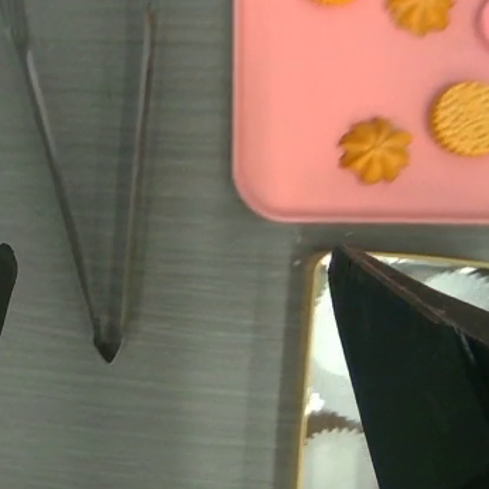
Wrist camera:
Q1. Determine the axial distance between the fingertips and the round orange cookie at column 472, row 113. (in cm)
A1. Roughly 16.8 centimeters.

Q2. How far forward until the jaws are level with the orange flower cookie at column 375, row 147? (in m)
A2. About 0.153 meters along the axis.

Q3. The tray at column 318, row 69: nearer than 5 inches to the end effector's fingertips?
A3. nope

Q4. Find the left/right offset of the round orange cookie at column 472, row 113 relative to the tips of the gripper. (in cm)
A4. Roughly 18.4 centimeters to the right for the round orange cookie at column 472, row 113.

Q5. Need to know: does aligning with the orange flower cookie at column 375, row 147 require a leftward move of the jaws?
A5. nope

